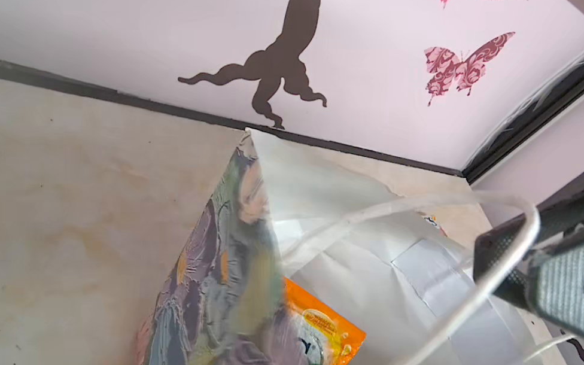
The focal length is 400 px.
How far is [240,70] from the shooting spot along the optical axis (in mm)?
604

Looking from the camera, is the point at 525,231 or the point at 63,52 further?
the point at 63,52

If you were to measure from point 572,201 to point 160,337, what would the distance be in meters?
0.258

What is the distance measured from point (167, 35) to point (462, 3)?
446 mm

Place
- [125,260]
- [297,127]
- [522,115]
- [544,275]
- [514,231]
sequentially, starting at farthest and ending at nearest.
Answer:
[522,115], [297,127], [125,260], [514,231], [544,275]

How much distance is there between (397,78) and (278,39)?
0.244 meters

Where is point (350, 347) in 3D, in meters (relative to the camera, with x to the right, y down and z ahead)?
(0.042, 0.106, 0.274)

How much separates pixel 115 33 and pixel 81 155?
15.2cm

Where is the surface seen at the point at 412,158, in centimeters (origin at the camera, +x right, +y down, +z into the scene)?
(28.0, -5.3, 90.4)

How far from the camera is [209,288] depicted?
0.702ft

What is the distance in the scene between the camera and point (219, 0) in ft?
1.696

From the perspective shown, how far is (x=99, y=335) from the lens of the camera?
373 millimetres

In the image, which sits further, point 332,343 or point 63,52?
point 63,52

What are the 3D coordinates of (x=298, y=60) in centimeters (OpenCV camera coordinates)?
(1.3, -17.7, 62.1)

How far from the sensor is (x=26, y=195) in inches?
16.14

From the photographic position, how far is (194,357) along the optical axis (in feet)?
0.715

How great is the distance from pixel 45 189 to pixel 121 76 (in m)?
0.194

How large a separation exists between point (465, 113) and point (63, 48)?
0.730 metres

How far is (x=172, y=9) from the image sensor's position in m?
0.509

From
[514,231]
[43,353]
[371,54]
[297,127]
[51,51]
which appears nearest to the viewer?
[514,231]

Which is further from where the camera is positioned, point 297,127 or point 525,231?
point 297,127

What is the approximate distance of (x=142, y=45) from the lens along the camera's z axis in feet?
1.750

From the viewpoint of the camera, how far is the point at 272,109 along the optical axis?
0.674 m
